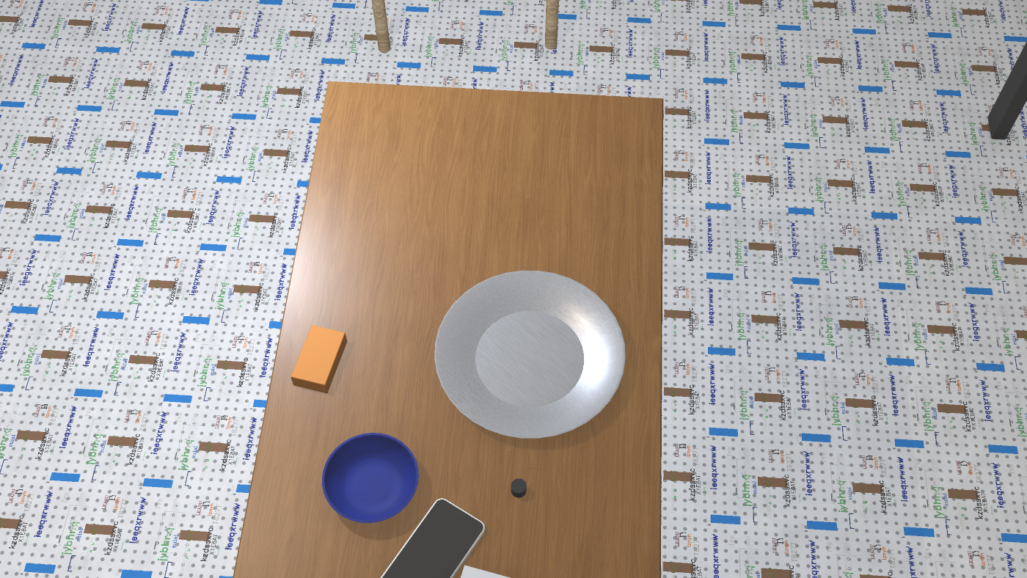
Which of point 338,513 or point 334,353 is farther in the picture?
point 334,353

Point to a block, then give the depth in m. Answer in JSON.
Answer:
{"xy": [319, 359], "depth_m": 1.603}

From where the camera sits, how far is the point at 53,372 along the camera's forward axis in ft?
7.728

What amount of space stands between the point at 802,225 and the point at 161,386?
1.326 metres

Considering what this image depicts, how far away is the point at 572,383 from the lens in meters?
1.608

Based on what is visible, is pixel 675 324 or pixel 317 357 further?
pixel 675 324

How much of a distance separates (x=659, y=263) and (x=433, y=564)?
1.738ft

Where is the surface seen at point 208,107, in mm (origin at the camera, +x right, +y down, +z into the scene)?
(-673, -401, 2698)

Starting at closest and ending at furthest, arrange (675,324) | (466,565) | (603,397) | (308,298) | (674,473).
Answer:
(466,565)
(603,397)
(308,298)
(674,473)
(675,324)

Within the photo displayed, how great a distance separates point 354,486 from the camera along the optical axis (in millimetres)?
1533

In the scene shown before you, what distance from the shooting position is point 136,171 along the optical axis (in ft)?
8.552

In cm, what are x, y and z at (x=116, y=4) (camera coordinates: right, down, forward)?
(-92.9, -66.7, 286.1)

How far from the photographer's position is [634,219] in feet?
5.738

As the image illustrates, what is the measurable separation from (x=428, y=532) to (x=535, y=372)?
0.260 meters

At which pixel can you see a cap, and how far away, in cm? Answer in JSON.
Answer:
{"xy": [519, 488], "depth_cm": 151.9}

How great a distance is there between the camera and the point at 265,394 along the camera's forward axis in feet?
7.646

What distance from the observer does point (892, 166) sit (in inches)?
102.84

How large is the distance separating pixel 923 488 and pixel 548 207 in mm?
968

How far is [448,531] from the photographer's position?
1.498 metres
